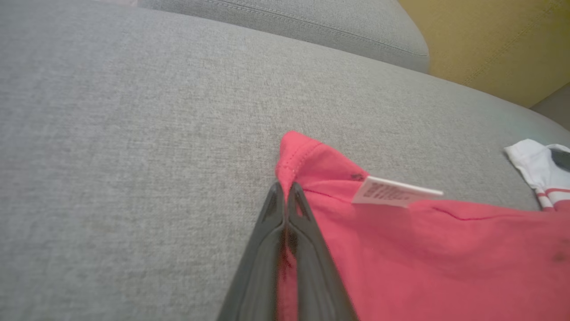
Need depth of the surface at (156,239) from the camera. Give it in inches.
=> Depth: 3.2 inches.
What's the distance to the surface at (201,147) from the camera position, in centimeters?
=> 10.7 centimeters, roughly.
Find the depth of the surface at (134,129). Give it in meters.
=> Close to 0.102 meters.
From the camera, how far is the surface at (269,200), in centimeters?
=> It's roughly 8.9 centimeters from the lens.
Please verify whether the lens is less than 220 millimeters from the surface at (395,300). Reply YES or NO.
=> YES.
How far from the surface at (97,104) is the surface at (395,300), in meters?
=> They're about 0.166 meters apart.
